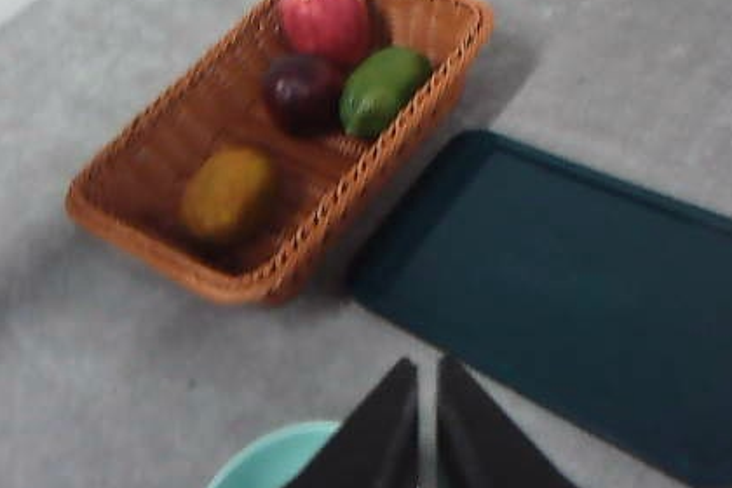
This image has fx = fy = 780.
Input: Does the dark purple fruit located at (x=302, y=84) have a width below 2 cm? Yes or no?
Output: No.
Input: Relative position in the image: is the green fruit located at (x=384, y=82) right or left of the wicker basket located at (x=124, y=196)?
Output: Right.
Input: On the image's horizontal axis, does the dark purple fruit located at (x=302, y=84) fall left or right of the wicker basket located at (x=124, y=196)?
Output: Right.
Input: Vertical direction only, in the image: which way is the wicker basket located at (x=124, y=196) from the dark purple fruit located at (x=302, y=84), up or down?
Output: Down.
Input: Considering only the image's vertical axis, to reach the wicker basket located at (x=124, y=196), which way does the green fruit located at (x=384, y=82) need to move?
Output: Down.
